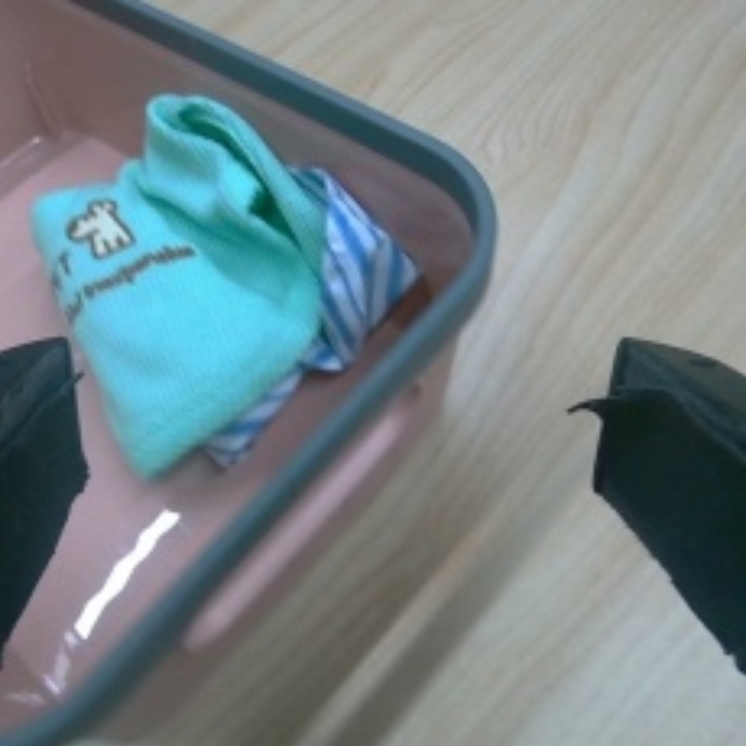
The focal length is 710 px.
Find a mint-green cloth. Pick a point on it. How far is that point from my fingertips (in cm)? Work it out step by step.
Where the fingertips would meet: at (351, 402), depth ~ 11.2 cm
Mint-green cloth: at (180, 248), depth ~ 24.8 cm
Forward = object depth - fingertip depth = 24.8 - 11.2 = 13.6 cm
Right of the fingertips ~ -4.8 cm
Down from the fingertips ~ -5.2 cm
Straight-line distance = sqrt(forward**2 + right**2 + down**2) = sqrt(13.6**2 + (-4.8)**2 + (-5.2)**2) = 15.3 cm
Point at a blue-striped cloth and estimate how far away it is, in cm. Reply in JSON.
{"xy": [368, 267], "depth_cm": 23.0}
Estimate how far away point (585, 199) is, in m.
0.29
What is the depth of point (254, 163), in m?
0.24
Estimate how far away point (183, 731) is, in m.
0.21
